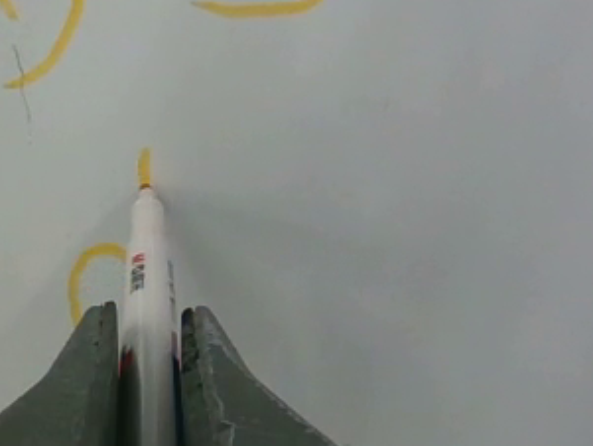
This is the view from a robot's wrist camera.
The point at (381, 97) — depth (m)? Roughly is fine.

around 0.21 meters

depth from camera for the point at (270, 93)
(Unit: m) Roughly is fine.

around 0.21 meters

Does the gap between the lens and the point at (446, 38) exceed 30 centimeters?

no

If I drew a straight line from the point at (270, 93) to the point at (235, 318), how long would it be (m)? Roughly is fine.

around 0.06 meters

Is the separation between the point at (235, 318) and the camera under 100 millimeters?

no

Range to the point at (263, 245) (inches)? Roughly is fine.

around 9 inches

